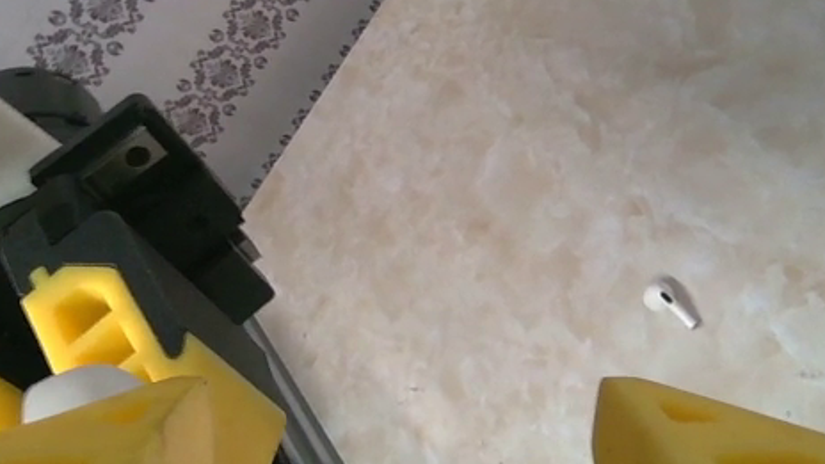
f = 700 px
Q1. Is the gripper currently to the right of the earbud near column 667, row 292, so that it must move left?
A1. No.

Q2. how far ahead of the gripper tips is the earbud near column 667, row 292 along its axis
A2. About 239 millimetres.

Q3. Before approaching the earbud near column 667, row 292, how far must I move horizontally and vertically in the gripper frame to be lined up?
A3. Right 146 millimetres / down 164 millimetres.

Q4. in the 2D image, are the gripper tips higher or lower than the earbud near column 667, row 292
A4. Lower.

